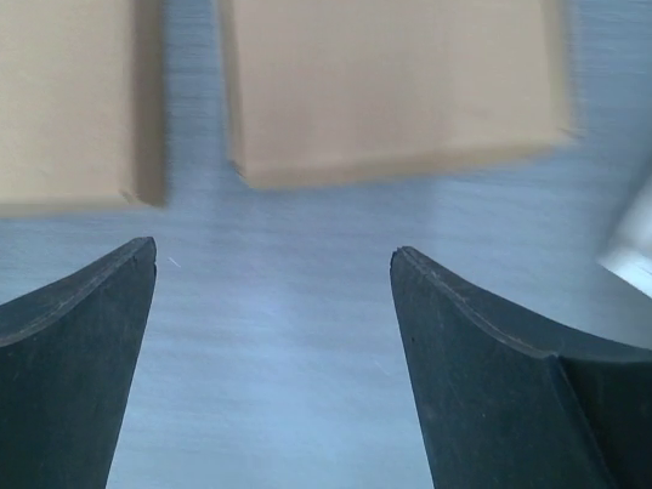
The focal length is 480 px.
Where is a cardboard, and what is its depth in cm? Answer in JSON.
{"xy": [406, 55], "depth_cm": 27.5}
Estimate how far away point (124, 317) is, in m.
0.126
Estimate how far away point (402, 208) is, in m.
0.307
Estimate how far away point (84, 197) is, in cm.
26.4
